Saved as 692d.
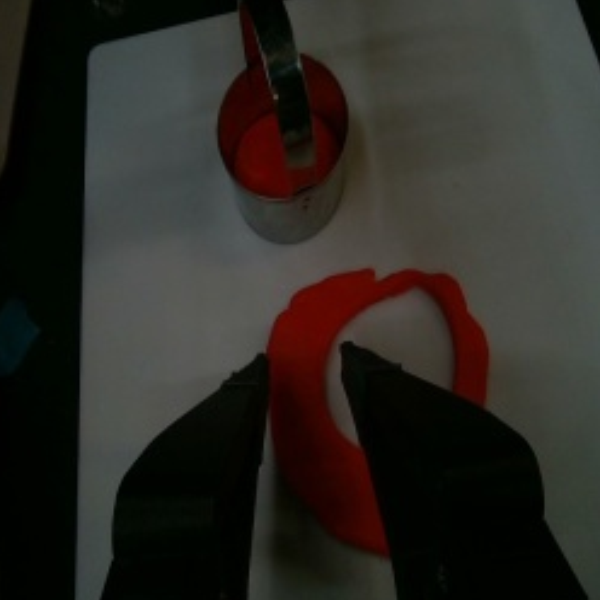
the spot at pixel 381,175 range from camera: 19.6 cm
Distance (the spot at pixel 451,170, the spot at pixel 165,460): 17.3 cm
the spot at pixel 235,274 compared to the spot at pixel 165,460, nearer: the spot at pixel 165,460
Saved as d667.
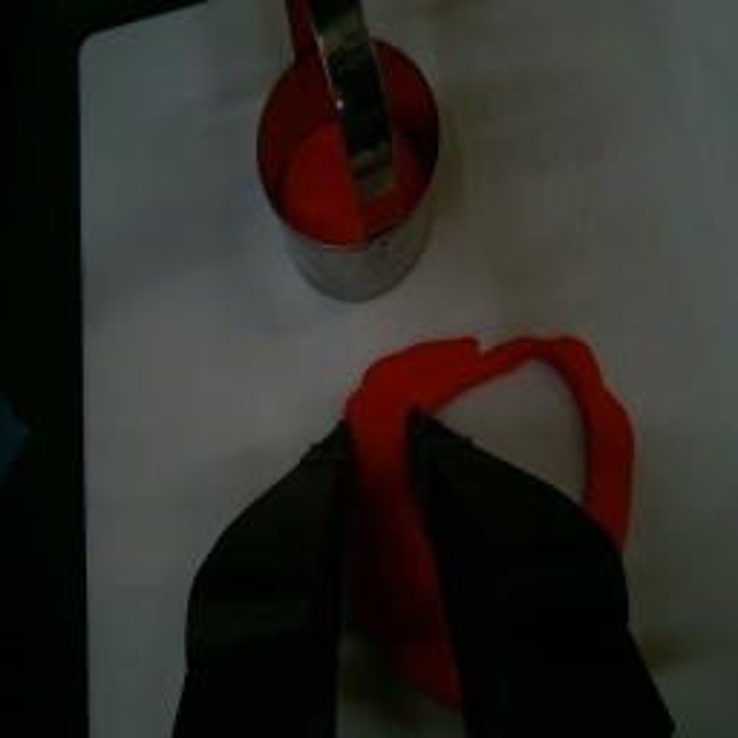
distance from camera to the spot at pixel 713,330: 15.1 cm
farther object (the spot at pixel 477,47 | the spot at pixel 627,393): the spot at pixel 477,47
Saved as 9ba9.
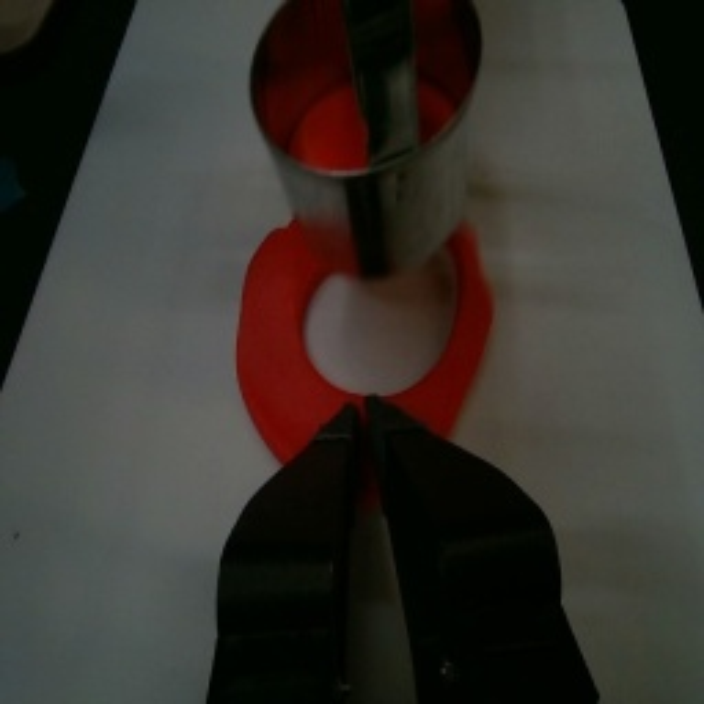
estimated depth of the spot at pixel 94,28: 22.8 cm
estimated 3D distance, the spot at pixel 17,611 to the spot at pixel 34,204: 12.9 cm
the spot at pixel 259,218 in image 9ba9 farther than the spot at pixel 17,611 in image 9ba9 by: 5.1 cm
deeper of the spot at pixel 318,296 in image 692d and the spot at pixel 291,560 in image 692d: the spot at pixel 318,296 in image 692d
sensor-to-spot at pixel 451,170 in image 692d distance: 19.3 cm
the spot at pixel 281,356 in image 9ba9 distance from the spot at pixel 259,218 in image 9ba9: 6.0 cm
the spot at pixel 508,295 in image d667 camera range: 15.9 cm
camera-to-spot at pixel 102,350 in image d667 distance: 16.6 cm
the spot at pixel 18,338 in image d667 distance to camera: 16.9 cm
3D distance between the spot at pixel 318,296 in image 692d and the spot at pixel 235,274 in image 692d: 4.3 cm
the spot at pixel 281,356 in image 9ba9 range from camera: 15.6 cm
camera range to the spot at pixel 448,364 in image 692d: 16.7 cm
